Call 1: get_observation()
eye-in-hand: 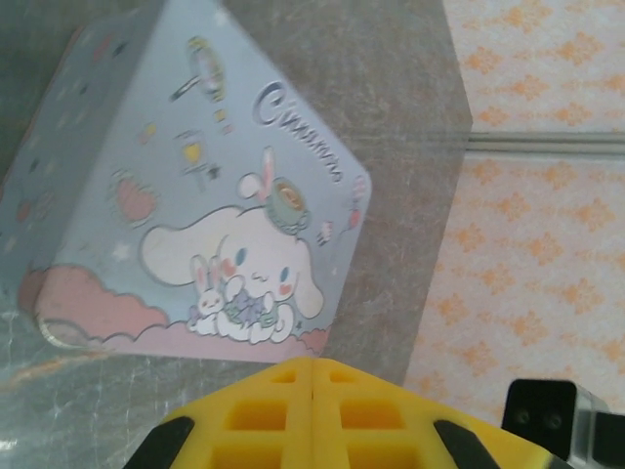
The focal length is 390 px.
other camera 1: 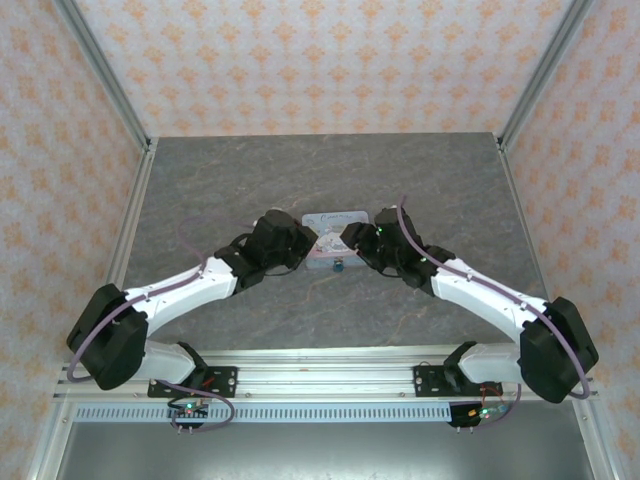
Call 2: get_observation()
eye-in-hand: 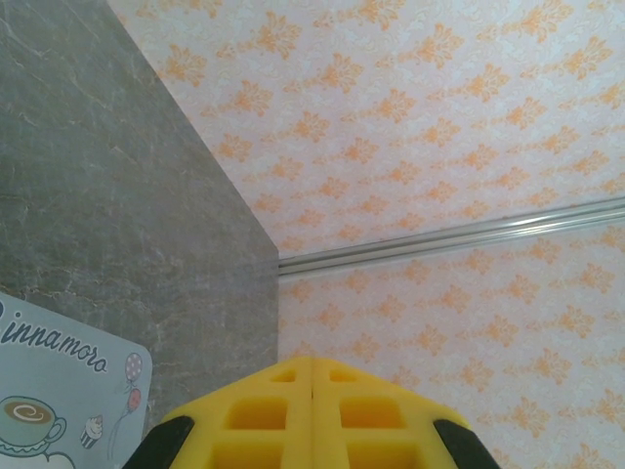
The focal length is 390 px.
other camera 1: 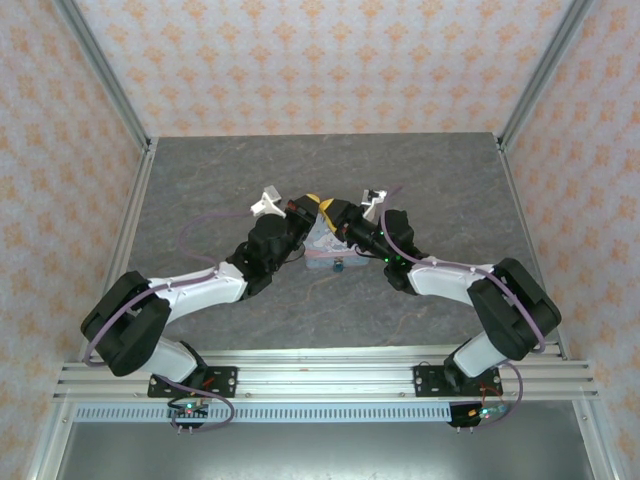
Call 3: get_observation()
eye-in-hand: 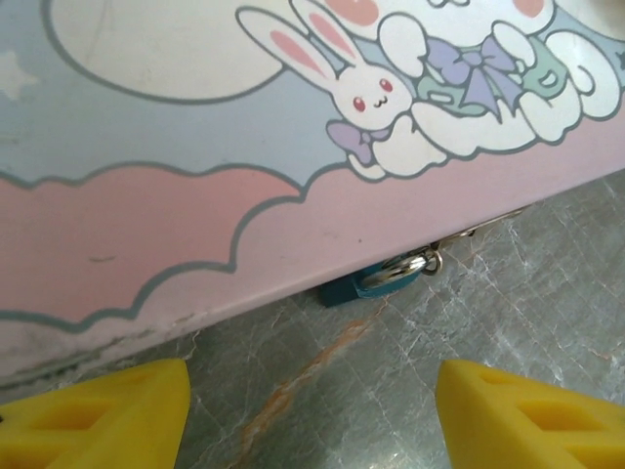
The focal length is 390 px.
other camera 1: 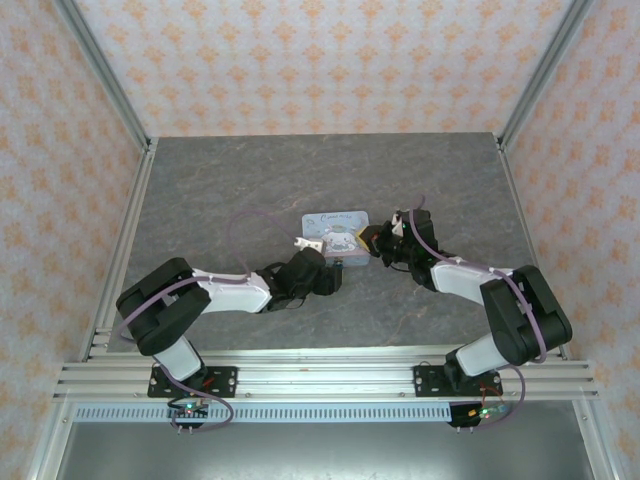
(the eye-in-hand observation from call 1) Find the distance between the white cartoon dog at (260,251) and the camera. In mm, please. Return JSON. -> {"answer_mm": 180}
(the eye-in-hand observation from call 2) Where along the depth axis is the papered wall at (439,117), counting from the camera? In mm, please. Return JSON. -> {"answer_mm": 562}
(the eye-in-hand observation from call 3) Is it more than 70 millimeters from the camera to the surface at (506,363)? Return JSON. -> {"answer": true}
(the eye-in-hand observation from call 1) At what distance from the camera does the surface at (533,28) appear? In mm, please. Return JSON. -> {"answer_mm": 520}
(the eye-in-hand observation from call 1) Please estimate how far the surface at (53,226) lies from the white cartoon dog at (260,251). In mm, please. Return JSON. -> {"answer_mm": 86}
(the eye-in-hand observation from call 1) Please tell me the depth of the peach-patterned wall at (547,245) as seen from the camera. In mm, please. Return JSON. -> {"answer_mm": 654}
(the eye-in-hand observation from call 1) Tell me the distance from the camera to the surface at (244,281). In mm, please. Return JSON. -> {"answer_mm": 175}
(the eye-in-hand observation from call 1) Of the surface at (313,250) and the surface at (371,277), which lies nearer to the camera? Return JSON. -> {"answer": "surface at (313,250)"}
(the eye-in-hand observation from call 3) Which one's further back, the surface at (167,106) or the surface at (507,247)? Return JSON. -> {"answer": "surface at (507,247)"}
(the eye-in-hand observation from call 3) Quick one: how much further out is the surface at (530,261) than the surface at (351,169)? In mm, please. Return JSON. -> {"answer_mm": 111}
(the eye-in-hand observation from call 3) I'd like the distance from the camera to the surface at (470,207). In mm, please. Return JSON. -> {"answer_mm": 60}
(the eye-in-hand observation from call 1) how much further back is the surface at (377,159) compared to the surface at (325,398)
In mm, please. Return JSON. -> {"answer_mm": 358}
